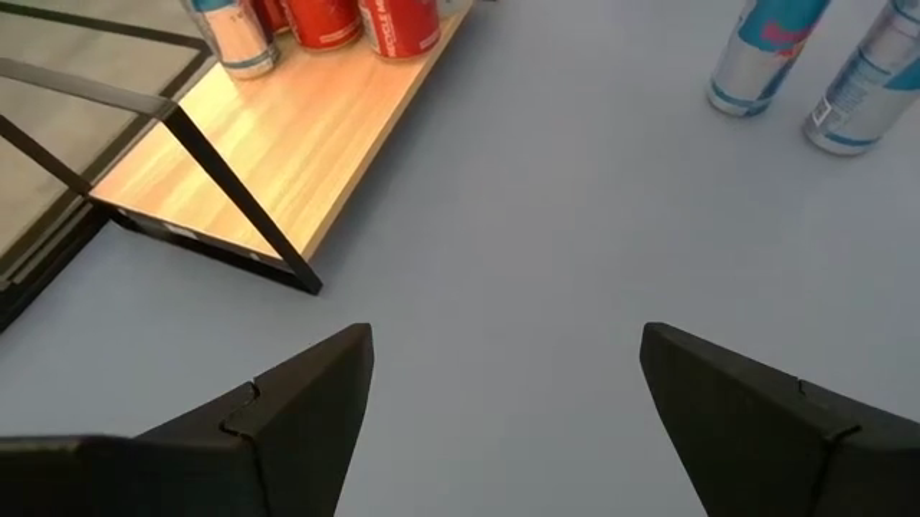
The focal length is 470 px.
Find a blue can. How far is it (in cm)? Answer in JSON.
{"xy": [778, 22], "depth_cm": 32.8}
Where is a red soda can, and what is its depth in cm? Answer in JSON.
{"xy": [324, 20], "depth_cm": 39.3}
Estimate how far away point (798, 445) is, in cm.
6.3
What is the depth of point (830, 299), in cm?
31.2
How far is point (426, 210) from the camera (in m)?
0.372
